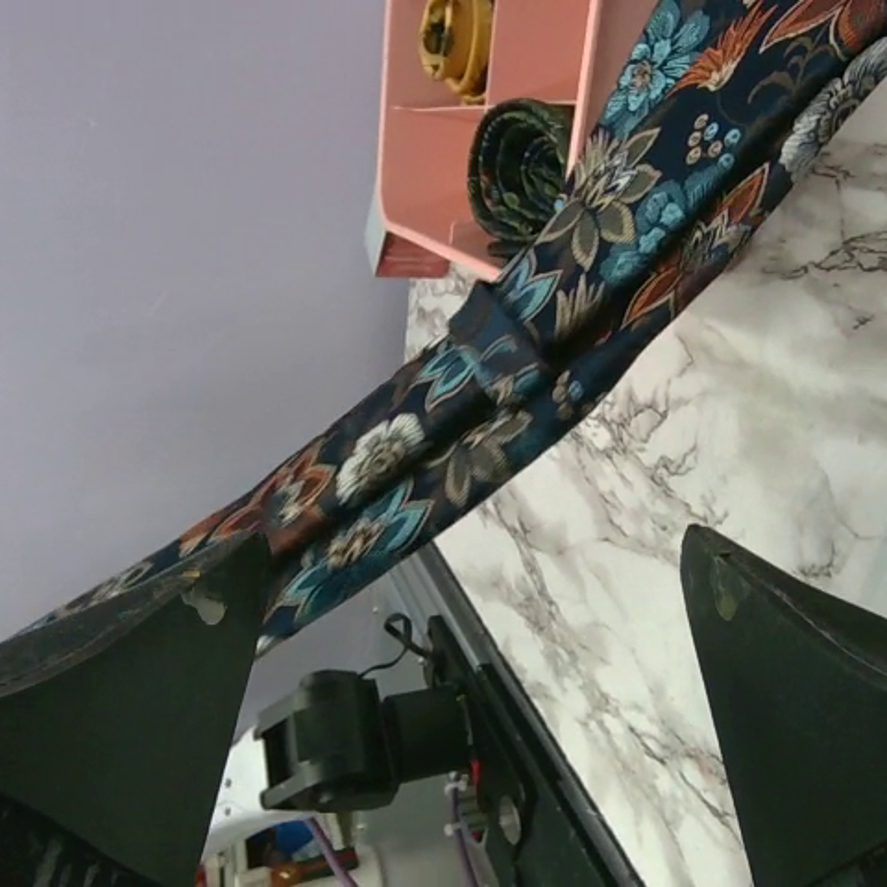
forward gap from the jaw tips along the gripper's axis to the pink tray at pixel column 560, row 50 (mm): 252
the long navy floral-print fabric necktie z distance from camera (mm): 129
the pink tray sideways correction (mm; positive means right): 33
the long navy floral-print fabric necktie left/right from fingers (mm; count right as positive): 48
